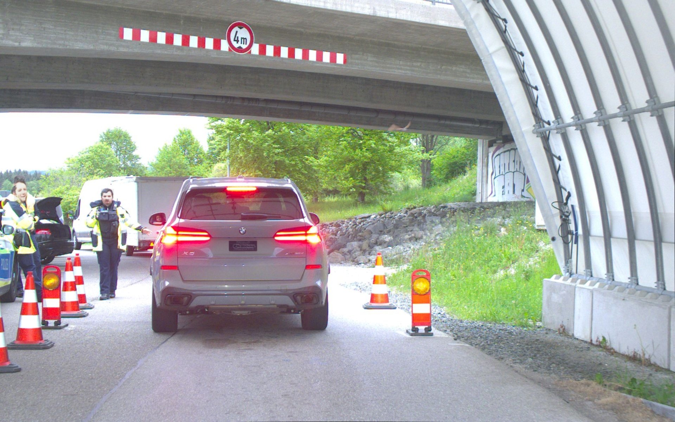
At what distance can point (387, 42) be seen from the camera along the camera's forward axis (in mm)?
29883

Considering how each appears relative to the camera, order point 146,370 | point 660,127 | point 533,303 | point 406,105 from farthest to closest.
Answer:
point 406,105 > point 533,303 > point 660,127 > point 146,370

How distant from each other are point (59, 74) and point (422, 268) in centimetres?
1217

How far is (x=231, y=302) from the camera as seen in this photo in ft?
41.2

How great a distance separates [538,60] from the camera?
14.2 meters

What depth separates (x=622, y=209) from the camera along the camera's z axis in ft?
43.3

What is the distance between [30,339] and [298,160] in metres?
43.2

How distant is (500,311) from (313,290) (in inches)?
192

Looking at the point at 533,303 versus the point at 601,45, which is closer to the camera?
the point at 601,45

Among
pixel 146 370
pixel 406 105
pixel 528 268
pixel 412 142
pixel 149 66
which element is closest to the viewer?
pixel 146 370

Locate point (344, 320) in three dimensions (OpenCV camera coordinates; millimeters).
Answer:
(110, 1419, 15166)

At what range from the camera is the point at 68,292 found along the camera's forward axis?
13.9m

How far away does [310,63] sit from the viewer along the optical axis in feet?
94.5

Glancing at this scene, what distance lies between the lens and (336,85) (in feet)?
116

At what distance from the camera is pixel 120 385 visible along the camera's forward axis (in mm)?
9799

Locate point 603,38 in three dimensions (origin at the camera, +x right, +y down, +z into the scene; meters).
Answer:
(2.70, -1.68, 12.13)

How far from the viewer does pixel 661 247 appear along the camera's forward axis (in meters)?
12.4

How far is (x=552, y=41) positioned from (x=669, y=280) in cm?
318

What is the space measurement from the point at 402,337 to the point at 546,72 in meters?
3.60

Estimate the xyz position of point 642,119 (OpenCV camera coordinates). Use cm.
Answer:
(300, -84, 1175)

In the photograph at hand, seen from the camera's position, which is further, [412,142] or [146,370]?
[412,142]

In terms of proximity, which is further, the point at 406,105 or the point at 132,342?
the point at 406,105

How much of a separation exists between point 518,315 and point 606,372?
4981mm
